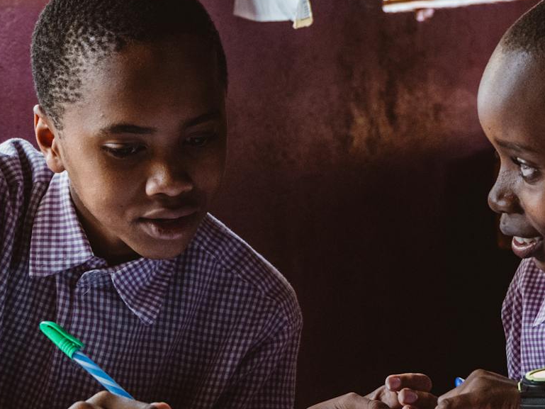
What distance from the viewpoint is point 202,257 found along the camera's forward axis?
1699 millimetres

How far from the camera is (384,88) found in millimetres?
3699

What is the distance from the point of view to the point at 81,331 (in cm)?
163

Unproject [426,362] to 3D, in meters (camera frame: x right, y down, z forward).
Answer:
(0.45, 0.46, 4.06)

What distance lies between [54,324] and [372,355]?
2240 millimetres

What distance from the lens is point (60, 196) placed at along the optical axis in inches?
64.0

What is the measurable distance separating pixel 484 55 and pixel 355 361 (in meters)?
1.10

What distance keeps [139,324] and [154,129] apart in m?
0.28

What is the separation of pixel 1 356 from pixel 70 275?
4.7 inches

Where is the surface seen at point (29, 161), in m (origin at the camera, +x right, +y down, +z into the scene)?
(-0.29, -0.05, 1.69)

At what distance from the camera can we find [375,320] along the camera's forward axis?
12.3 ft

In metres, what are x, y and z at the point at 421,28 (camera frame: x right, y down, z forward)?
(0.41, -0.49, 3.86)

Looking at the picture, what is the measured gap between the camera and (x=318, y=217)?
11.2ft

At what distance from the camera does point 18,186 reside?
1.65 metres

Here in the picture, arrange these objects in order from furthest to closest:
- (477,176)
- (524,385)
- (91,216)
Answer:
(477,176), (91,216), (524,385)

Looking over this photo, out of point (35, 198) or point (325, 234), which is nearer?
point (35, 198)

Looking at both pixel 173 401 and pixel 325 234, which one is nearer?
pixel 173 401

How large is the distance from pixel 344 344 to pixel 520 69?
2112mm

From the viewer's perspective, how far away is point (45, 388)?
5.32 feet

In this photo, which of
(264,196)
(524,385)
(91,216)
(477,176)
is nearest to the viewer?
(524,385)

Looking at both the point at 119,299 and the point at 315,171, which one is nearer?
the point at 119,299

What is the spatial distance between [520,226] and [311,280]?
6.26ft

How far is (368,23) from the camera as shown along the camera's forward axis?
3.59m
